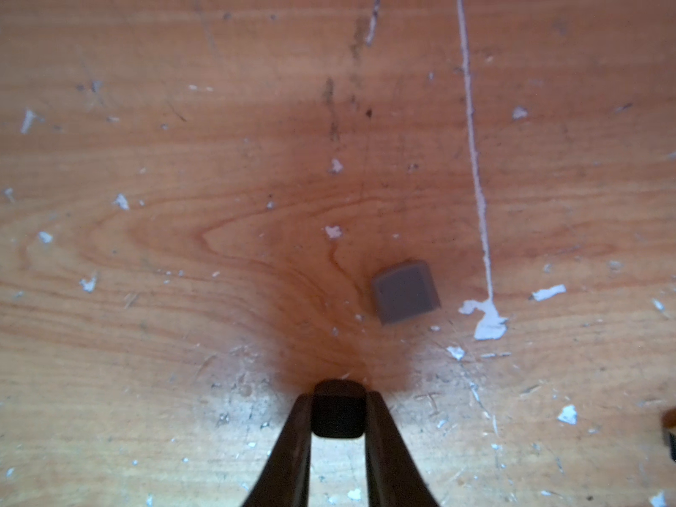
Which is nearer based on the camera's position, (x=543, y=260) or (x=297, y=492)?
(x=297, y=492)

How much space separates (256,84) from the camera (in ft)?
0.269

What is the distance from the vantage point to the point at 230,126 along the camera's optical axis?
8.4 centimetres

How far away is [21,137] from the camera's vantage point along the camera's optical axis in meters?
0.085

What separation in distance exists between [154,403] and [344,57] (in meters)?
0.122

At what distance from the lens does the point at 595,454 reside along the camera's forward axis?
103 millimetres

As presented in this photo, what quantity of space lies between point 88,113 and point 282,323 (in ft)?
0.270

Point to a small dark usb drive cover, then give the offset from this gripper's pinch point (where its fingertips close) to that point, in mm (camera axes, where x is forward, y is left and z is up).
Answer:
(337, 414), offset (-3, 2, 0)

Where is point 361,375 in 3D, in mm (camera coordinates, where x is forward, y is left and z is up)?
(98, -8, -39)

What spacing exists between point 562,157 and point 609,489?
116mm

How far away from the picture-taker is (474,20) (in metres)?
0.078

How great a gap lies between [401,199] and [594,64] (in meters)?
0.066

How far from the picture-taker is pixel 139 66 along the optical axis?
8.2 centimetres

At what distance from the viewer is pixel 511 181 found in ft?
0.283

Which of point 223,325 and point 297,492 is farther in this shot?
point 223,325

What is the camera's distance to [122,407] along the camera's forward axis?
101 mm

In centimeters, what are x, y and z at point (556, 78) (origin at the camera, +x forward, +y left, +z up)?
(8.1, -6.4, 4.8)

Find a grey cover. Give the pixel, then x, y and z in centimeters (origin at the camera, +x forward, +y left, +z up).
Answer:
(407, 291), at (8.5, -2.1, -1.1)
